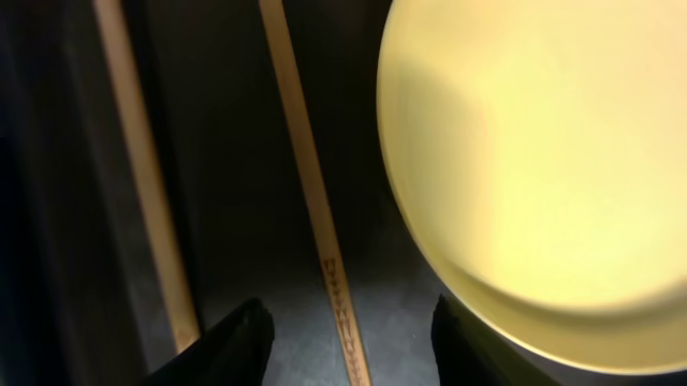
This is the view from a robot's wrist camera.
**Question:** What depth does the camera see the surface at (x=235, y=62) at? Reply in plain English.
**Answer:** Its depth is about 127 millimeters.

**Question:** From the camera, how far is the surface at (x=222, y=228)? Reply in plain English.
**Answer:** 125 millimeters from the camera.

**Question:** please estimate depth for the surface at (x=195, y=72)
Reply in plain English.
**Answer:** Close to 125 millimeters.

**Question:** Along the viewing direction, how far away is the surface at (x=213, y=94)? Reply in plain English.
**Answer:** Around 126 millimeters.

